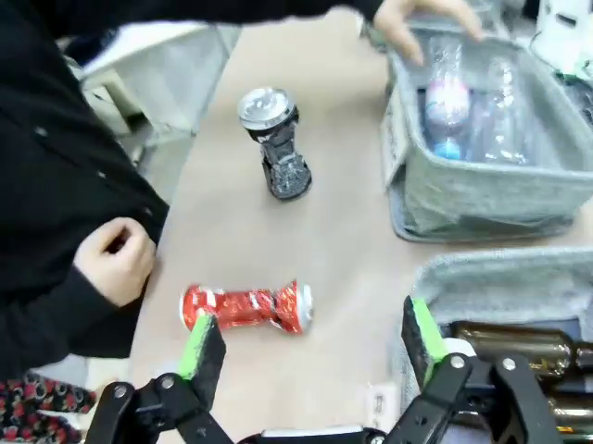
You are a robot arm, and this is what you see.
### Please tell me the depth of the red can at <246, 308> as seen from the camera. [centimetres] Digits only.
29.7

### Hey, which is nearer the camera, the point at <466, 50> or the point at <43, 355>?
point at <43, 355>

### Distance of the dark can at <276, 149> from camera < 85 cm?
yes

### Which lies at the greater depth: the point at <389, 297> or the point at <420, 73>?
point at <420, 73>

### Of the point at <502, 59> and the point at <22, 159>, which is a longer way from the camera?
point at <502, 59>

### What distance is the point at <470, 267> from the camera at in centimetres? Digits only.
24.7

### In three-dimensional space, how far apart are the dark can at <276, 149> and the red can at <246, 308> in centimetres? Digits only.
16.4

### Can you measure the point at <470, 267> to the point at <43, 355> in centimetres? Digits only.
44.3

